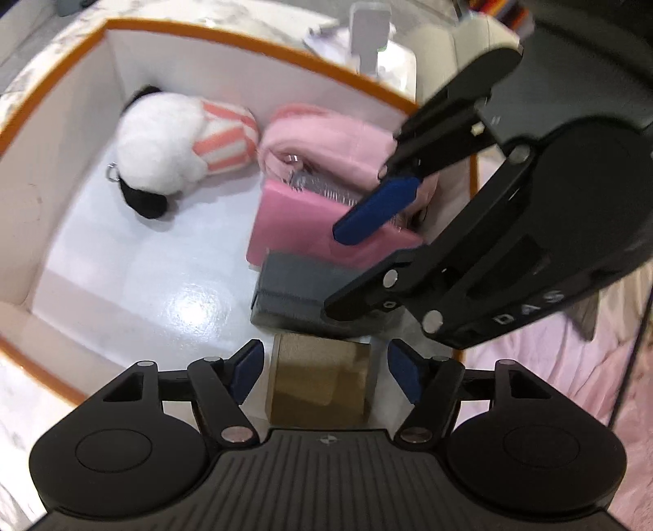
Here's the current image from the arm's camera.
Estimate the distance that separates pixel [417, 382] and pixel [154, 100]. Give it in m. 0.239 m
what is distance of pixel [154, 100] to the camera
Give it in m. 0.170 m
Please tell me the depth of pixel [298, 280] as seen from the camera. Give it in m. 0.171 m
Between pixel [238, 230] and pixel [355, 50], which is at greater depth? Pixel [355, 50]
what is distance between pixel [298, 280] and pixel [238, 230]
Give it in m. 0.070 m
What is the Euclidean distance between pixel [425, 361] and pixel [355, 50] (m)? 0.340 m
